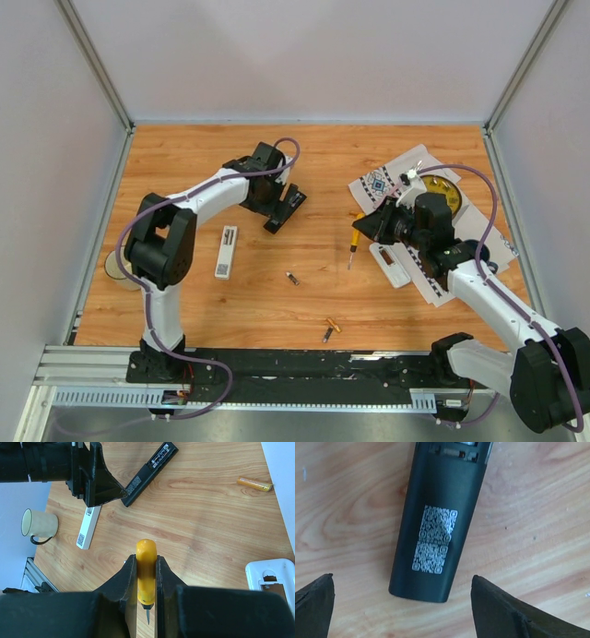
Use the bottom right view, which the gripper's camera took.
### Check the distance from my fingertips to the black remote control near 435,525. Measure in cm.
3.5 centimetres

